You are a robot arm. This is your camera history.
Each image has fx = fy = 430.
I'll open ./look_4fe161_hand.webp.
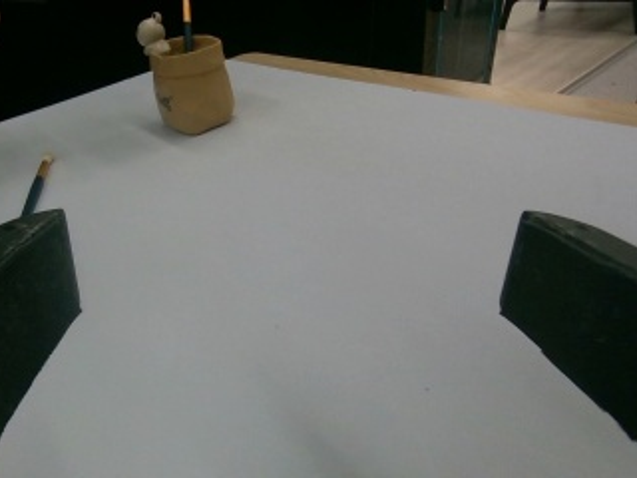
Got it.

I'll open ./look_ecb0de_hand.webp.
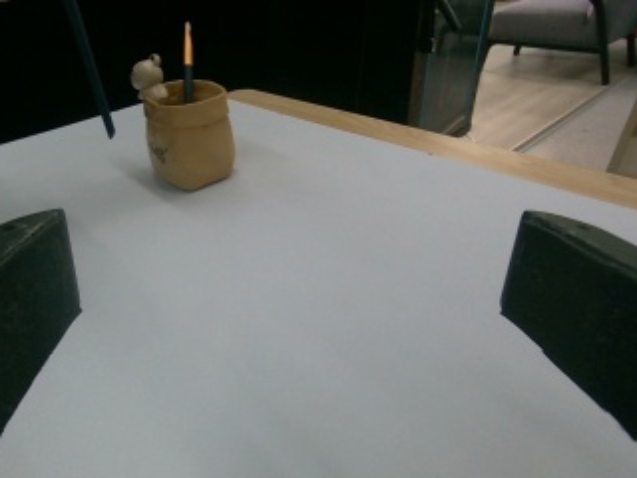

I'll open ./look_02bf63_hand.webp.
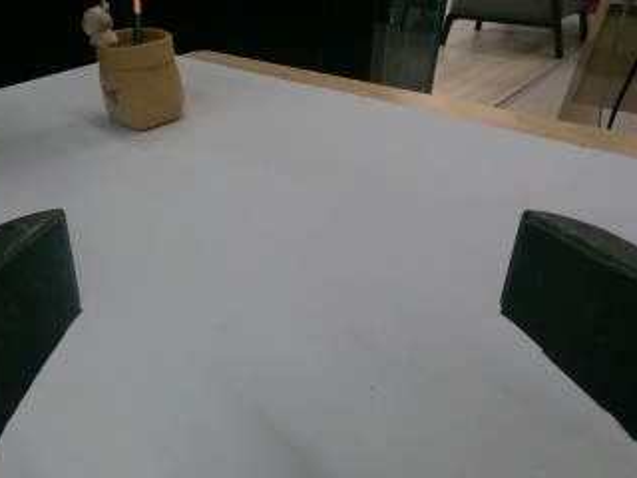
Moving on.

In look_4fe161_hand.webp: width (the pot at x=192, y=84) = 71 millimetres
